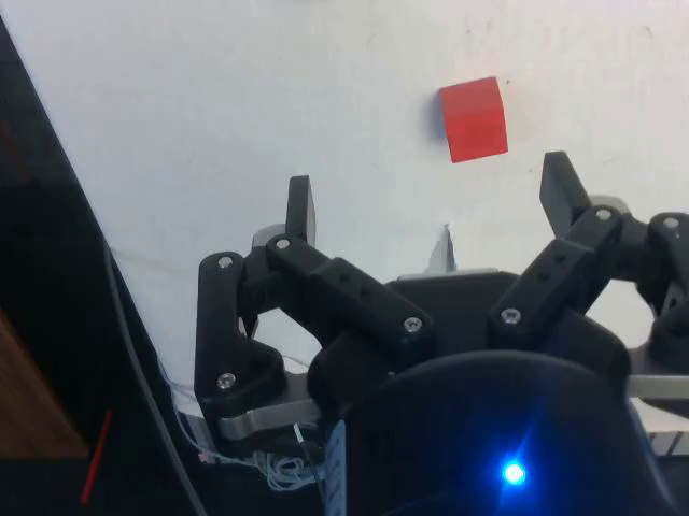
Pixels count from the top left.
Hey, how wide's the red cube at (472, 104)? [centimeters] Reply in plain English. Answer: The estimated width of the red cube at (472, 104) is 5 cm.
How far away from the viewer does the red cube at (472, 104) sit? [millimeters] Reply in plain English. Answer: The red cube at (472, 104) appears at a camera distance of 556 mm.
